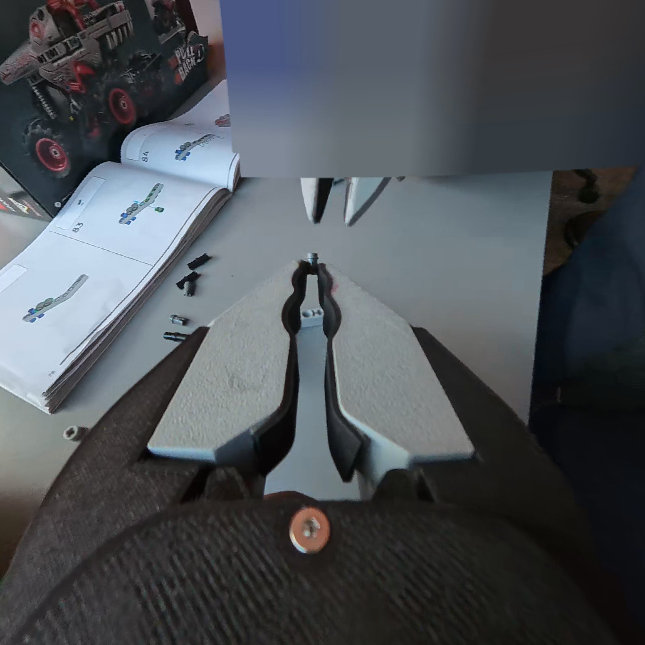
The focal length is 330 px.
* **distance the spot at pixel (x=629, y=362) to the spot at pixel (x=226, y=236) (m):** 0.250
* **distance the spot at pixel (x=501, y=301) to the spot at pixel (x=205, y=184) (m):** 0.239
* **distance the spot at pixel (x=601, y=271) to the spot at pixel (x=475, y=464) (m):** 0.190
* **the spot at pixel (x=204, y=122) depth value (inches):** 13.1
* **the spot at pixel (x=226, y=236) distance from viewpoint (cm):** 25.2
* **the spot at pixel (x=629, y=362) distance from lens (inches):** 6.4
